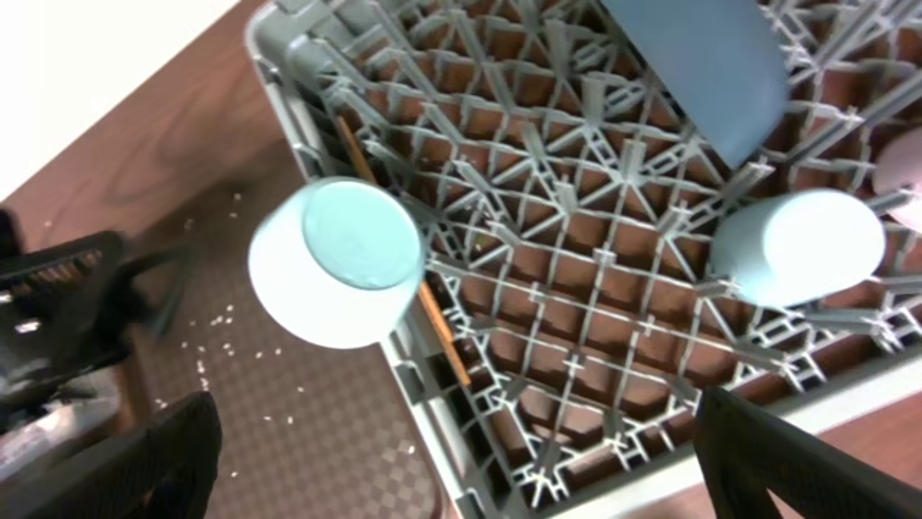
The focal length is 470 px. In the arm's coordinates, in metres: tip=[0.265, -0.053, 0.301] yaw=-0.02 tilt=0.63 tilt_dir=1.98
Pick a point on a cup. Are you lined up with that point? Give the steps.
Cup: pixel (337, 242)
Where the gripper would land if lowered vertically: (565, 349)
Gap right in the image ≈ -0.126 m
Gap up in the image ≈ 0.069 m
Image right, in the arm's axes = (cos(yaw), sin(yaw)) = (cos(-0.02), sin(-0.02)) = (1.000, -0.020)
Image up, in the arm's axes = (-sin(yaw), cos(yaw)) = (0.020, 1.000)
Move = gap right · image right + gap up · image up = -0.126 · (1.000, -0.020) + 0.069 · (0.020, 1.000) = (-0.125, 0.072) m
Goal = tip + move = (0.265, -0.053) + (-0.125, 0.072) = (0.140, 0.019) m
Distance to move = √((-0.125)² + 0.072²) = 0.144 m
Lined up (within 0.02 m)? 0.144 ≥ 0.02, so no
